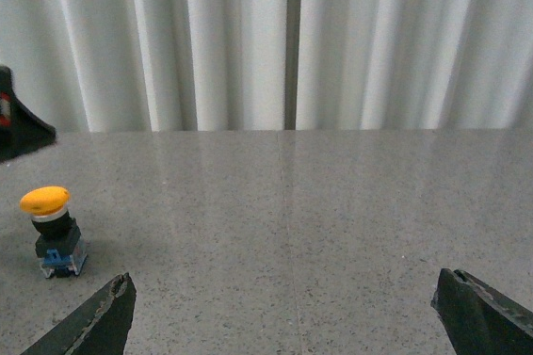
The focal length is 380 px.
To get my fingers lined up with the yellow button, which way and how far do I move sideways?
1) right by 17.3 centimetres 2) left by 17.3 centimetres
2
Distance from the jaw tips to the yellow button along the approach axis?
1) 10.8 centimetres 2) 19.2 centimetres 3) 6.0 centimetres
2
